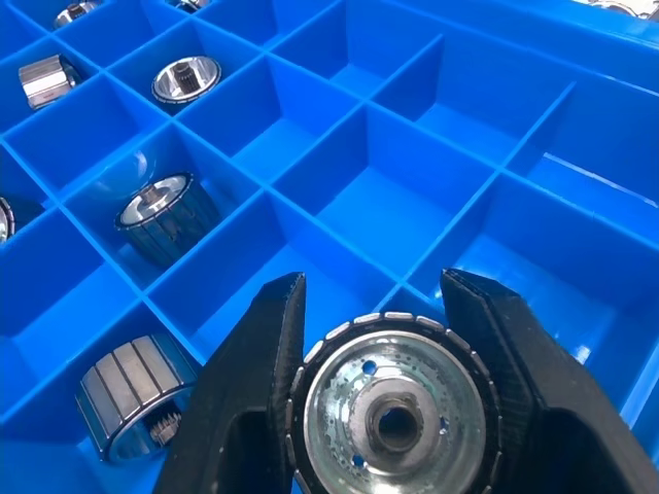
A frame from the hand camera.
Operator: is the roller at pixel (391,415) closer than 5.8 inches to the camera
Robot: yes
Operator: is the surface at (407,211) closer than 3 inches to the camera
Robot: no
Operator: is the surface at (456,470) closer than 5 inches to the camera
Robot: yes
